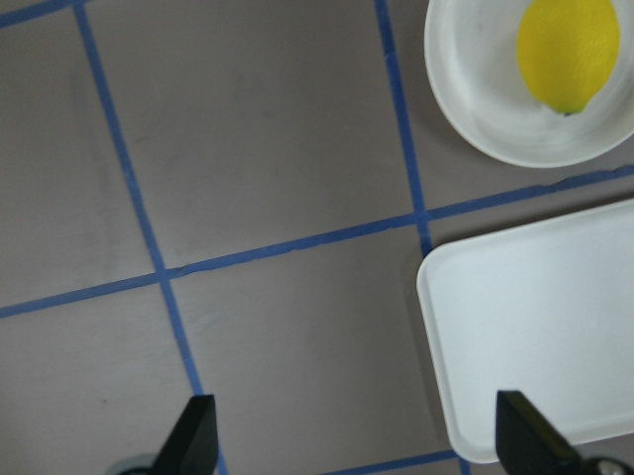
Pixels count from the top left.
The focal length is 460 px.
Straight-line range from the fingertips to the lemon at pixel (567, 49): 285 millimeters.
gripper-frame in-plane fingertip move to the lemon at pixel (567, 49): Right by 156 millimeters, up by 167 millimeters.
